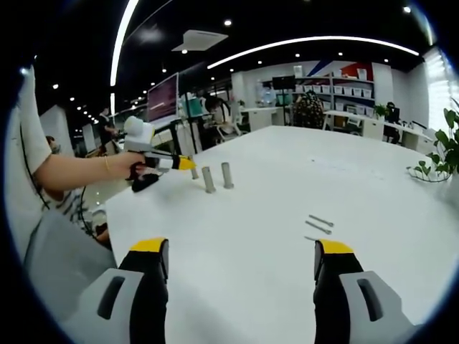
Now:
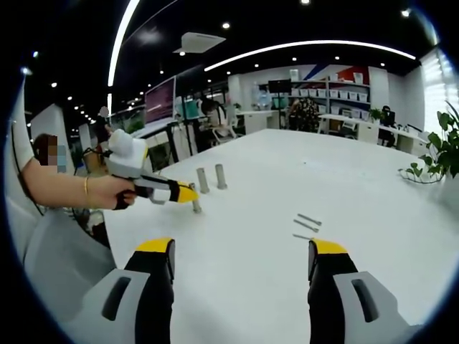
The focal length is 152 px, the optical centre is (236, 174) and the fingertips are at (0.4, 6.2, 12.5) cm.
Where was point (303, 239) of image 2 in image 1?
[314, 241]
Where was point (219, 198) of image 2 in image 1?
[225, 197]
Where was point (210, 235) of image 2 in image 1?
[216, 236]
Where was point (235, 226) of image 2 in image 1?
[243, 227]
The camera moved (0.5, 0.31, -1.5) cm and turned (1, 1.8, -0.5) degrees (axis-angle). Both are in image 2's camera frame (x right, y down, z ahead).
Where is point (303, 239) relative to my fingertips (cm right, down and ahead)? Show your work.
Same point in image 1: (314, 241)
Lens distortion: too large to triangulate
Depth by eye: about 22.1 cm
Right of the camera: about 11.1 cm
Down from the camera: about 10.7 cm
Offset = (right, down, depth) - fingertips = (11.1, 10.7, 22.1) - (0.4, 6.2, 12.5) = (10.7, 4.5, 9.6) cm
If I closed now, would that point be between the fingertips? no
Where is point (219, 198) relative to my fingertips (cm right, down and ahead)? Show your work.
Same point in image 1: (225, 197)
Lens distortion: small
Without the rotation = (225, 197) rotated by (-1, -1.8, 0.5) degrees = (220, 200)
Parallax in y = 200 - 198 = 2 px, too small to triangulate
Depth by eye: about 36.4 cm
Right of the camera: about -4.3 cm
Down from the camera: about 5.6 cm
Offset = (right, down, depth) - fingertips = (-4.3, 5.6, 36.4) - (0.4, 6.2, 12.5) = (-4.7, -0.6, 23.9) cm
If I closed now, would that point be between the fingertips? no
